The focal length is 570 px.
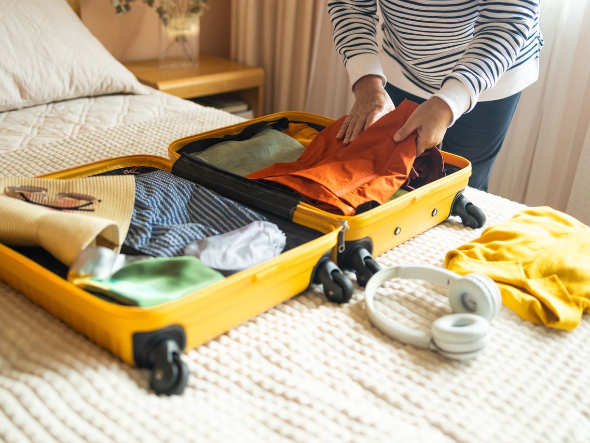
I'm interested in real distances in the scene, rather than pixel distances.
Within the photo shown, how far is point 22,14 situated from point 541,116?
63.4 inches

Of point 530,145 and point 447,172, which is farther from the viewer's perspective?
point 530,145

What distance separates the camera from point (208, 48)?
8.77 feet

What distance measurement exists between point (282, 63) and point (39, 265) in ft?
6.37

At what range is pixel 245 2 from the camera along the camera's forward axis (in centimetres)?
246

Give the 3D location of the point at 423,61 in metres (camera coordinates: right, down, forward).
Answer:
(0.29, -0.36, 1.28)

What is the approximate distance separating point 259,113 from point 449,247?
168 cm

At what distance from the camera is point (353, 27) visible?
4.18 ft

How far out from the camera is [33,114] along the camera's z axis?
1538 millimetres

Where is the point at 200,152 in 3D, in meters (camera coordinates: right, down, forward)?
(-0.18, -0.13, 1.10)

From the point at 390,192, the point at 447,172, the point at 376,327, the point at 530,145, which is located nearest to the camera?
the point at 376,327

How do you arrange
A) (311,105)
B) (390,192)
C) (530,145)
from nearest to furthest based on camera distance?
(390,192), (530,145), (311,105)

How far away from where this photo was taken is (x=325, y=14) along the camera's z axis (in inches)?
89.9

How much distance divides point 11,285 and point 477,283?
59 centimetres

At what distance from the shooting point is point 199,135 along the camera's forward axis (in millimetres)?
1147

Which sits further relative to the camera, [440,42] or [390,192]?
[440,42]

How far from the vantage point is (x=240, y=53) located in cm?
253

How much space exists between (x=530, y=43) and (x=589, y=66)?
1.99 feet

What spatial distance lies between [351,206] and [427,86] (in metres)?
0.62

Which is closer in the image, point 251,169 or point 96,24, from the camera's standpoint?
point 251,169

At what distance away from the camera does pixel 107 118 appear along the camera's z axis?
1534 mm

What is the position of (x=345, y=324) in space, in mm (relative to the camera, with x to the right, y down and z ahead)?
(64, 129, 717)

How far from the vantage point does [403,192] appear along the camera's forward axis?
3.11 ft
